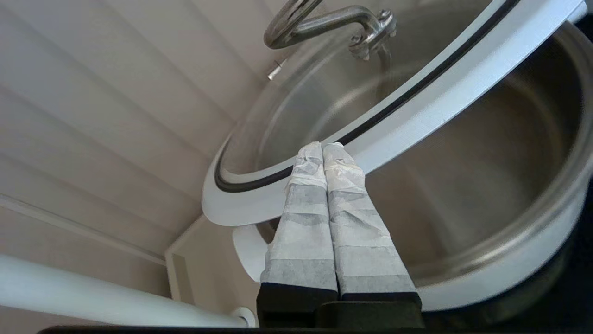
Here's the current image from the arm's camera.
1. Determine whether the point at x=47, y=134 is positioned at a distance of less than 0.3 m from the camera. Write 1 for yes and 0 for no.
0
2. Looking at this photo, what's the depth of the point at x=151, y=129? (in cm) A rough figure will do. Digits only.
44
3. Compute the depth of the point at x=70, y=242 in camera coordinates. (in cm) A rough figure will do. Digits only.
44
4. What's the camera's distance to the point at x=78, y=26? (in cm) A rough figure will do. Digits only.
34
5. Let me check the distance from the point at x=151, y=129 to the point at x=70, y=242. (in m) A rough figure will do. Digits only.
0.21
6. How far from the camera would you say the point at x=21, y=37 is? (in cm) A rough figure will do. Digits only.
33
